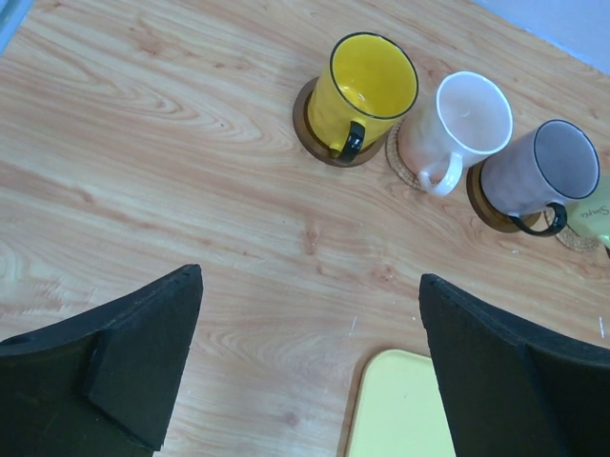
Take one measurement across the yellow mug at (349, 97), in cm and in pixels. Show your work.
Actual size ≈ 11.4 cm
Opposite edges: (312, 132), (401, 50)
Size in pixels = √((401 - 312)² + (132 - 50)²) = 121 px
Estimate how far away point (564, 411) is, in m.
0.064
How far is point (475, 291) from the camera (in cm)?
42.8
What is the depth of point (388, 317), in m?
0.389
